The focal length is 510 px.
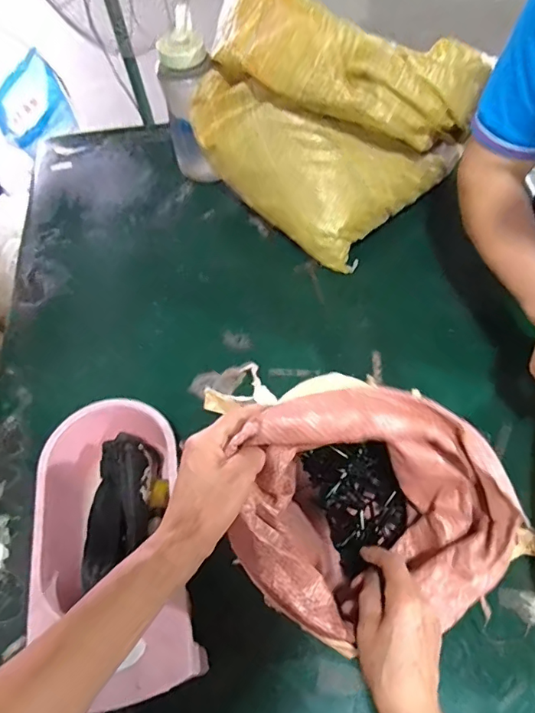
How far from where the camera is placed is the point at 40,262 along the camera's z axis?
32.41 inches

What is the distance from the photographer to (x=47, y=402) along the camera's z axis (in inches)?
27.30

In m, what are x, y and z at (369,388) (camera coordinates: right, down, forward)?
(0.090, 0.030, 0.437)

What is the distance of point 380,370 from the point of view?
682 mm

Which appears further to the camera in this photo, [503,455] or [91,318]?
[91,318]

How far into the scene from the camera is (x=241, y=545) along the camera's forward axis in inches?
15.02

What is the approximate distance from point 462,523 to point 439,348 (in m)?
0.307

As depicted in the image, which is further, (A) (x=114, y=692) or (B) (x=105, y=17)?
(B) (x=105, y=17)

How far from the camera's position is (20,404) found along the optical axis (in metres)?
0.695

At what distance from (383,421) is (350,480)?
0.645 ft

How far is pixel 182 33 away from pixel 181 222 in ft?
0.831

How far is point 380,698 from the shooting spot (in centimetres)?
33.3

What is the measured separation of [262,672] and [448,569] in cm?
23.0

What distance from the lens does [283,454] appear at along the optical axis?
16.53 inches

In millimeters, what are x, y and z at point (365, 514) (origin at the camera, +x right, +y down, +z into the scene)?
(115, 186, 563)

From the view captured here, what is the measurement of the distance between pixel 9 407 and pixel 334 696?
0.533 metres

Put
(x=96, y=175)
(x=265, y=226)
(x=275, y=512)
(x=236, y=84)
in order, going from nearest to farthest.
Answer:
(x=275, y=512)
(x=236, y=84)
(x=265, y=226)
(x=96, y=175)

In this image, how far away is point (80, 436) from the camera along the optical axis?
22.98 inches

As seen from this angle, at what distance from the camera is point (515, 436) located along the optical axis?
0.605m

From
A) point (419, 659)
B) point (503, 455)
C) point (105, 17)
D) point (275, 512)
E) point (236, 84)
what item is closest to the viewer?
point (419, 659)

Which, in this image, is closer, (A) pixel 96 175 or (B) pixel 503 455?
(B) pixel 503 455

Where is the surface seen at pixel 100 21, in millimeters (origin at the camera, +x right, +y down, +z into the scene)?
(-413, -834, 1435)

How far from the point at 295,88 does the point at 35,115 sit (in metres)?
1.440
